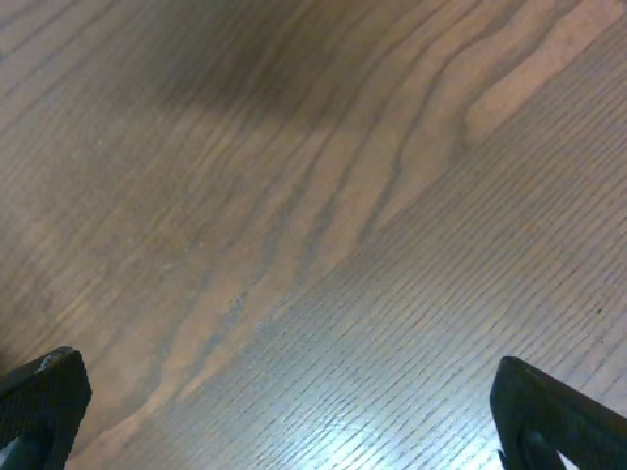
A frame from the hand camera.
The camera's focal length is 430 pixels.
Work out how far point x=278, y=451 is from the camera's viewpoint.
244 millimetres
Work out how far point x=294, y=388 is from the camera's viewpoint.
243 millimetres
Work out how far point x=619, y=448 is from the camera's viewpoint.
64 millimetres
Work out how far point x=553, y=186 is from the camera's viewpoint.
231 millimetres
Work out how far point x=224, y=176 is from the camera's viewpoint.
242 millimetres
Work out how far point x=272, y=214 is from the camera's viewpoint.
241 millimetres
